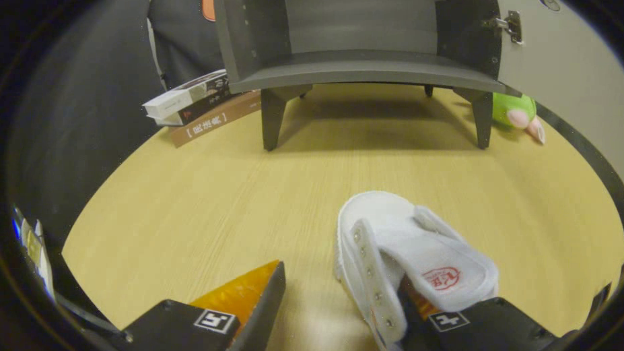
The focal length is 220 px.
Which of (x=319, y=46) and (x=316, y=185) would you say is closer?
(x=316, y=185)

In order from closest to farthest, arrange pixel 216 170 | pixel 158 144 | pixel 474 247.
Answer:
pixel 474 247, pixel 216 170, pixel 158 144

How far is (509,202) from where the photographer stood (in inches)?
7.45

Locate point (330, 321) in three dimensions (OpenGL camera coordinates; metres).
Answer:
(0.012, -0.123, -0.129)

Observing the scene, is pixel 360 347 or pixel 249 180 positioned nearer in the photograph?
pixel 360 347

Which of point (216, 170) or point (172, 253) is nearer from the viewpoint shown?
point (172, 253)

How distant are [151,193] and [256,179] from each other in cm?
20.2

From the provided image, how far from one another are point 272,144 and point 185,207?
0.171 m

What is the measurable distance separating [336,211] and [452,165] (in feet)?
0.602

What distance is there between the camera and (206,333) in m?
0.054

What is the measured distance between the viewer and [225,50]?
0.674 ft

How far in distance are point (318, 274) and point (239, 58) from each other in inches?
11.02

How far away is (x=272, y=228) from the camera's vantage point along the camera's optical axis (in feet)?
0.711

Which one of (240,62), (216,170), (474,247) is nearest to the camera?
(474,247)

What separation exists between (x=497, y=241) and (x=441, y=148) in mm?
193

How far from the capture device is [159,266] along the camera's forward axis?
182mm

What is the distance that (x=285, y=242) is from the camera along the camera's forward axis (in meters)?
0.199

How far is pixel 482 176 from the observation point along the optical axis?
0.235 m

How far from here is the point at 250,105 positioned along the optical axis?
48.1cm

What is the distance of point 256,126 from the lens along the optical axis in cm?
42.9

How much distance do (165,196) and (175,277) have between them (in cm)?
16.8

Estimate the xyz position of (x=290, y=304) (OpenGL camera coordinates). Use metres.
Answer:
(-0.019, -0.115, -0.146)

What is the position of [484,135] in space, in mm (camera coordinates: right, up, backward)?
(269, 78, -265)
